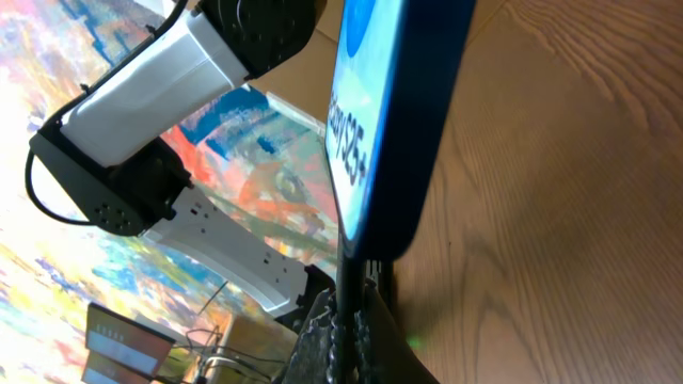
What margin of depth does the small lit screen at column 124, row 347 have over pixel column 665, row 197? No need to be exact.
About 44 inches.
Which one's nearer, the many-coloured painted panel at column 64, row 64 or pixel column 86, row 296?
The many-coloured painted panel at column 64, row 64.
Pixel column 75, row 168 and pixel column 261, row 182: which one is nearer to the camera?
Pixel column 75, row 168.
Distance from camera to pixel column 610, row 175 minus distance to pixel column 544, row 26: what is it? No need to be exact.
About -8 inches.
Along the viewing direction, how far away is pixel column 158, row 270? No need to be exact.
About 52 inches.
